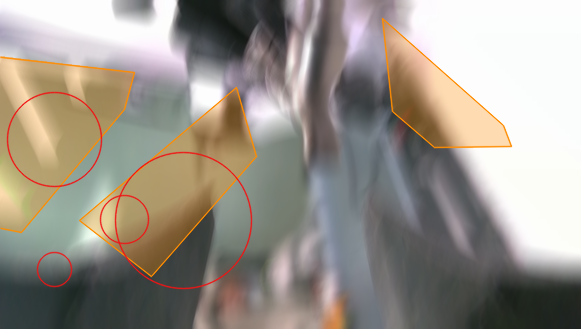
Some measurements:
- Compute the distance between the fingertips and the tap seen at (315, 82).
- 2.3in
